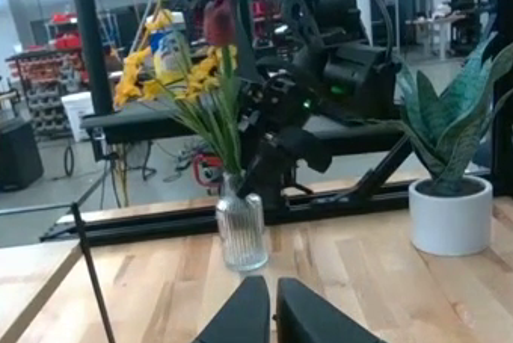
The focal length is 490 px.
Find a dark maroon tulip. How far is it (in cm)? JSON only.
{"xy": [218, 12], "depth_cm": 68.2}
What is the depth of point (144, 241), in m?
0.763
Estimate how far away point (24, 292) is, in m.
0.338
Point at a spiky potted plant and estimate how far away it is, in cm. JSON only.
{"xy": [445, 120], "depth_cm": 56.5}
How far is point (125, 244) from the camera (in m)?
0.761
